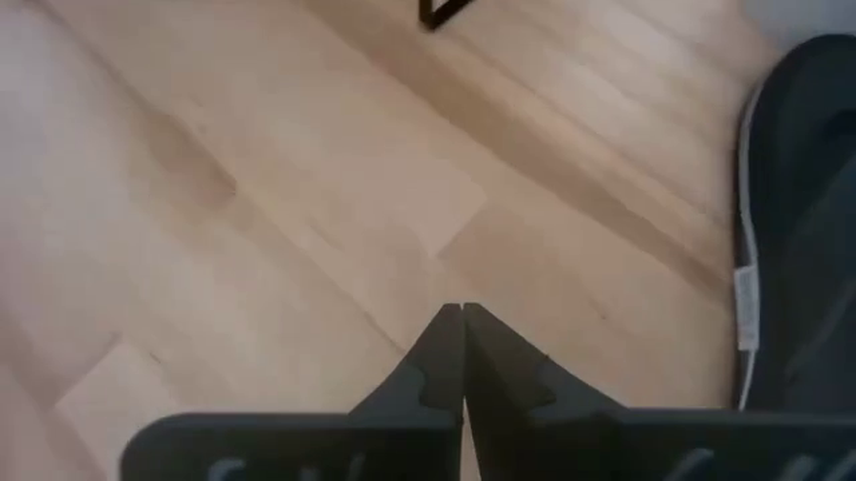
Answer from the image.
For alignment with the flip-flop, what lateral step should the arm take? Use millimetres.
right 159
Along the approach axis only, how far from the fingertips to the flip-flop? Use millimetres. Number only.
92
